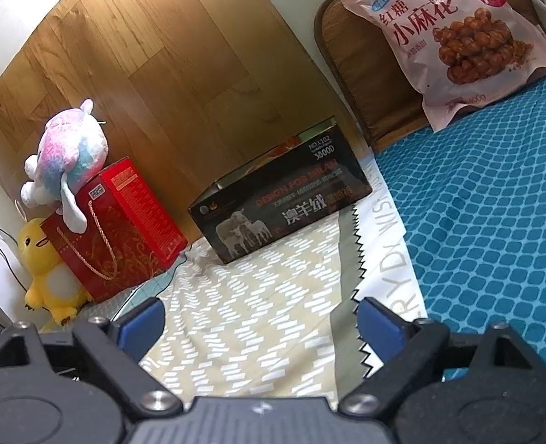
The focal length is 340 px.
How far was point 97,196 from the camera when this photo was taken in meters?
0.517

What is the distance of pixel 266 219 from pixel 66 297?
0.499 metres

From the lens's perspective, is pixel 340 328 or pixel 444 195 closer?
pixel 340 328

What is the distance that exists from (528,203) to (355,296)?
0.470 ft

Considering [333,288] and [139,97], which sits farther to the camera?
[139,97]

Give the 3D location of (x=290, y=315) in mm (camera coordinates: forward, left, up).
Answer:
(261, -13, -72)

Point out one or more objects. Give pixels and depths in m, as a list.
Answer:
- blue mat (523, 224): 0.186 m

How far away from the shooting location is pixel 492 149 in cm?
26.9

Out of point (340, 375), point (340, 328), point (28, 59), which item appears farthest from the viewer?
point (28, 59)

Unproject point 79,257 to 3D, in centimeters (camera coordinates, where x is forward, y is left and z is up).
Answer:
(57.6, 36.5, -6.7)

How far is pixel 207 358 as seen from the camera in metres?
0.268

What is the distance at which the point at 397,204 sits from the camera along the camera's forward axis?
0.311 m

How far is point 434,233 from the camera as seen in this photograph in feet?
0.749

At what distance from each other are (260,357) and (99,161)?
45.4cm

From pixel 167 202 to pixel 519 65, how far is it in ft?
2.022

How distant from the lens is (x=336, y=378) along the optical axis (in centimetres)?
18.1

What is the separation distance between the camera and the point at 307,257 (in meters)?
0.327

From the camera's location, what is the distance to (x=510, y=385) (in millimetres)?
52
